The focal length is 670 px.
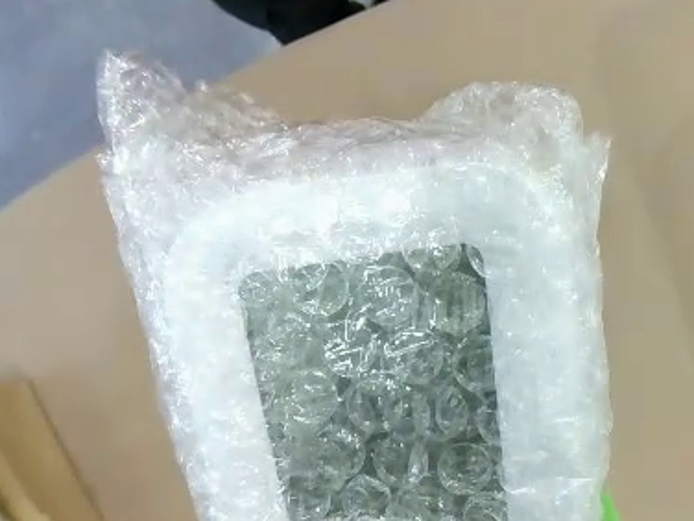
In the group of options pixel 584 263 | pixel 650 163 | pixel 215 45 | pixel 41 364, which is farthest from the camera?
pixel 215 45

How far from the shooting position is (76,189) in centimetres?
51.8

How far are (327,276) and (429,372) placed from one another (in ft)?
0.07

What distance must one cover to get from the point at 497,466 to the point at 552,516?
0.01 m

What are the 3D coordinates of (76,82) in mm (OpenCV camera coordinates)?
(-655, -440, 1501)

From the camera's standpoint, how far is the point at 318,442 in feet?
0.35

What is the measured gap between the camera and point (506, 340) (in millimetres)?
100

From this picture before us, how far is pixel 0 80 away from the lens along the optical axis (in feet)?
5.03

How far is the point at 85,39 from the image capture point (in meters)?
1.50

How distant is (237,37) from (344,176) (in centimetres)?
145.7

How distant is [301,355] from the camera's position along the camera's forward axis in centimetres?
10.4

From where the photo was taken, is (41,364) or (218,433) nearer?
(218,433)

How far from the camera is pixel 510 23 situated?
467 millimetres

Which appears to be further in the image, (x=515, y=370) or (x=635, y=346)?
(x=635, y=346)

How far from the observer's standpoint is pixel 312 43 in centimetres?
48.8

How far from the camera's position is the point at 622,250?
17.98 inches

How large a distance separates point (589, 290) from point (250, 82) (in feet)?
1.42

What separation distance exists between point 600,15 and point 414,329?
0.44 meters

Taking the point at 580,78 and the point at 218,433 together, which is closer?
the point at 218,433

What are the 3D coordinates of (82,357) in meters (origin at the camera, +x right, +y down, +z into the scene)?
(-0.220, 0.074, 0.520)

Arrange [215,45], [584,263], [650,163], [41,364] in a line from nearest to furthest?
[584,263] → [650,163] → [41,364] → [215,45]

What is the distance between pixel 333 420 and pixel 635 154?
0.42m

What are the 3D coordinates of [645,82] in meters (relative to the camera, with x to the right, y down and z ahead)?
(0.216, -0.138, 0.452)
